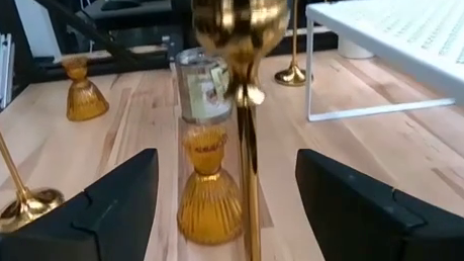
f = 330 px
1. Gripper-frame vertical error to the white rack seen at (444, 32)? Tell me briefly.
Move 0.8 in up.
2. What vertical offset, in the gripper frame, lies between the gold candle stick holder seen at (37, 200) and the gripper's approach axis? Tell me briefly.
Roughly 6.2 in down.
3. find the forward offset of the gold candle stick holder seen at (37, 200) from the fingertips along the tool axis
Tell me briefly.
About 7.3 in.
4. Find the left/right offset of the gold candle stick holder seen at (37, 200) relative to the tips of the gripper. Tell me briefly.
Close to 7.2 in to the left.
5. What's the along-axis gap between the gripper tips and the white rack seen at (444, 32)? Tell me briefly.
6.4 in forward.
